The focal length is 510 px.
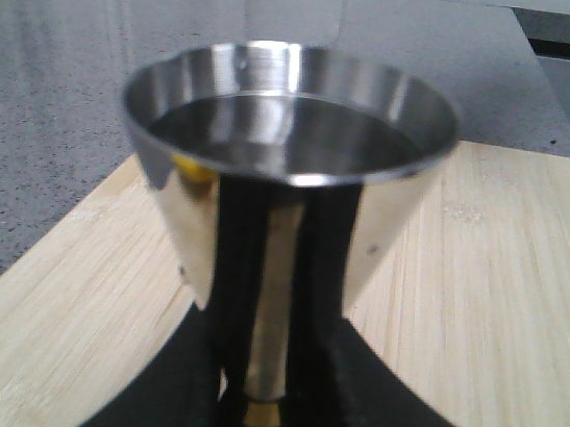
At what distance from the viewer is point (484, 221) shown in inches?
10.72

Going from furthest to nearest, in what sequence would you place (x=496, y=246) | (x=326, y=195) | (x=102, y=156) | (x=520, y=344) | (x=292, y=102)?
(x=102, y=156)
(x=496, y=246)
(x=520, y=344)
(x=292, y=102)
(x=326, y=195)

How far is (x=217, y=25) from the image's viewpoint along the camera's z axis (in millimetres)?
564

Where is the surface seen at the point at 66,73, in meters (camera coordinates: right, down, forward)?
(-0.187, -0.119, 0.428)

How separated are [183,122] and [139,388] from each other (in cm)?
5.2

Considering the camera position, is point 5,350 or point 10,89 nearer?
point 5,350

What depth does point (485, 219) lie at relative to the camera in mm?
273

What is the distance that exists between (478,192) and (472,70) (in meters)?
0.258

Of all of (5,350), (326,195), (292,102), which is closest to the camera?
(326,195)

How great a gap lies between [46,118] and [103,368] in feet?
0.798

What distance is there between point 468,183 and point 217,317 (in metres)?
0.250

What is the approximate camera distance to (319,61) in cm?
11.0

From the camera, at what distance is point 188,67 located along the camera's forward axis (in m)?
0.103

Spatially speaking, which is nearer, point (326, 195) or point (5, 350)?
point (326, 195)

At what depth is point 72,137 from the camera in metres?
0.343

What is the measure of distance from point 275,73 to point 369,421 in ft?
0.234

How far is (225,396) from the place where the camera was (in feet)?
0.247

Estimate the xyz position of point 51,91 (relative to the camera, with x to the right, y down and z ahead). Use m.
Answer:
(-0.185, -0.097, 0.398)

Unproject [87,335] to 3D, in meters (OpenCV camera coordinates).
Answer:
(-0.074, 0.045, 0.193)

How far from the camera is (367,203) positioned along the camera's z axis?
0.213ft

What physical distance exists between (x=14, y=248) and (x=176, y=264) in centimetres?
9.0

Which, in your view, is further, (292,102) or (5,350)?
(5,350)

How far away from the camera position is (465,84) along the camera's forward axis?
47.3 cm
